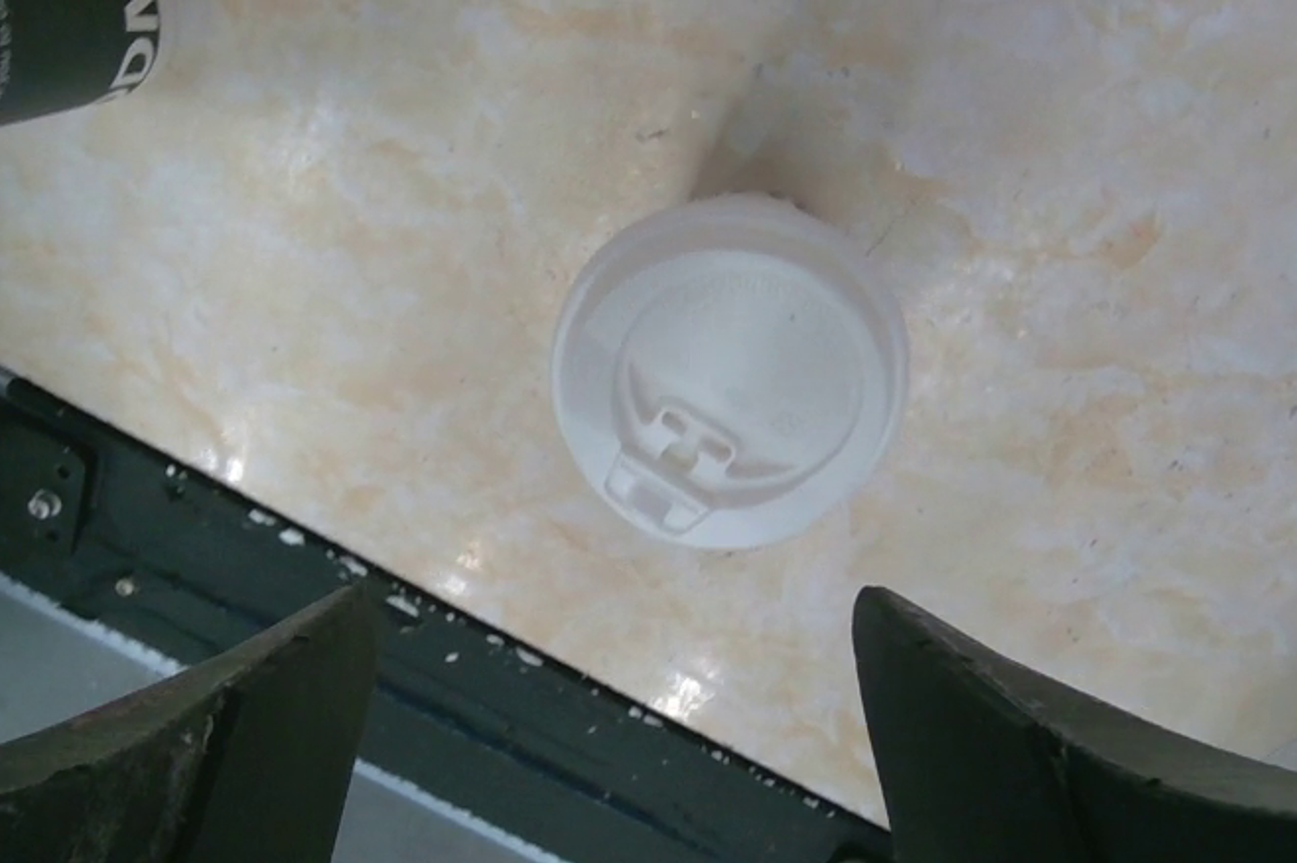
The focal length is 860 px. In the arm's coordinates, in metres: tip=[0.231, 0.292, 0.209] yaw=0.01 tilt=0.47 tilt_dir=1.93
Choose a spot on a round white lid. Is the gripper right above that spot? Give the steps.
Round white lid: pixel (732, 335)
Going straight down, the gripper lands at: (668, 444)
Error right in the picture ≈ 0.014 m
Error up in the picture ≈ 0.029 m
Picture right, in the arm's axes = (cos(yaw), sin(yaw)) = (cos(0.01), sin(0.01)) = (1.000, 0.010)
Picture up, in the arm's axes = (-sin(yaw), cos(yaw)) = (-0.010, 1.000)
Move = error right × picture right + error up × picture up = 0.014 × (1.000, 0.010) + 0.029 × (-0.010, 1.000) = (0.014, 0.029) m
Goal = tip + move = (0.231, 0.292) + (0.014, 0.029) = (0.245, 0.321) m
Length of the move = √(0.014² + 0.029²) = 0.032 m
Lined up (within 0.02 m)? 0.032 ≥ 0.02, so no
